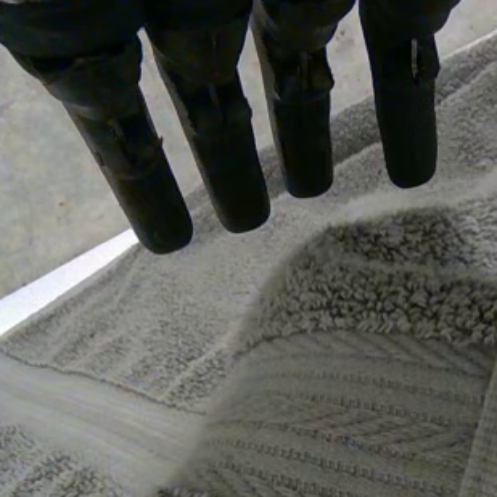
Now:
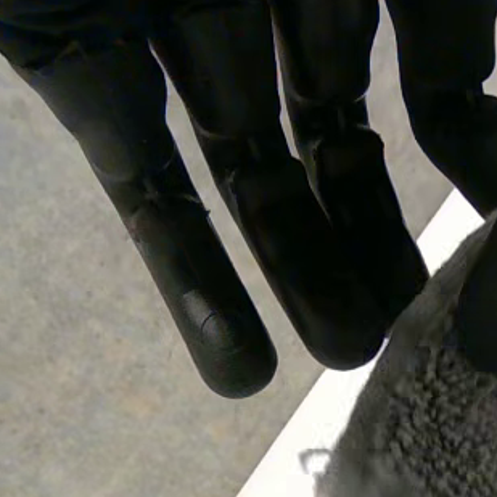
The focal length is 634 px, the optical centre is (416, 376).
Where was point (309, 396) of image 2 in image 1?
[56, 271]
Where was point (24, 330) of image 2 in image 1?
out of view
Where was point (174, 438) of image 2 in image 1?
out of view
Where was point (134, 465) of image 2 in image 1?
out of view
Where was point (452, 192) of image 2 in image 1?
hidden
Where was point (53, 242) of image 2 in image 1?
out of view
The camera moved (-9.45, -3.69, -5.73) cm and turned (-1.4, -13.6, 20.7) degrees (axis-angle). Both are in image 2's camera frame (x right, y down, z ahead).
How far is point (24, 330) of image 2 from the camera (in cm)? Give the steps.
Same point in image 1: out of view, so can't triangulate
Depth by eye ≈ 62.7 cm
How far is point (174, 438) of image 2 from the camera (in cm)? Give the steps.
Same point in image 1: out of view, so can't triangulate
Depth by eye ≈ 69.8 cm
